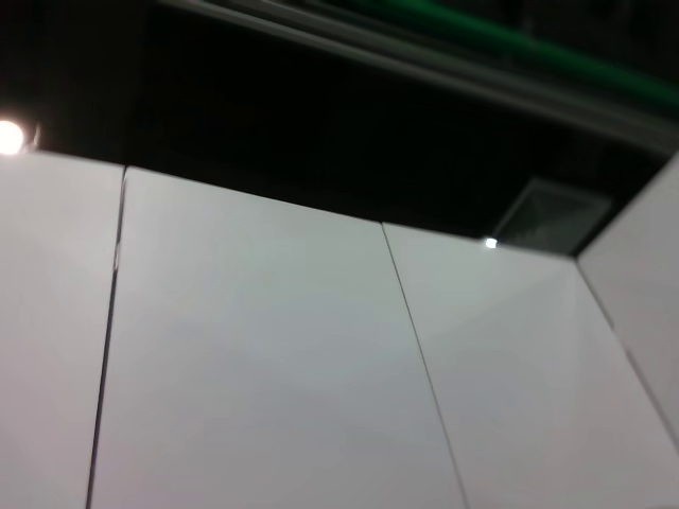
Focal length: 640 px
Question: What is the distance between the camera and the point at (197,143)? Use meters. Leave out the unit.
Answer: 1.808

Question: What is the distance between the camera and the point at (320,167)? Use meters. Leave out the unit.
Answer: 1.930

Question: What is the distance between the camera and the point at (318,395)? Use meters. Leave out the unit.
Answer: 0.665

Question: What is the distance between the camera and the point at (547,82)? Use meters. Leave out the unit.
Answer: 1.834

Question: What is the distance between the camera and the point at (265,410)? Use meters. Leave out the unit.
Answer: 0.629

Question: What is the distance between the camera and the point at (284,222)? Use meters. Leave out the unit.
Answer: 0.821

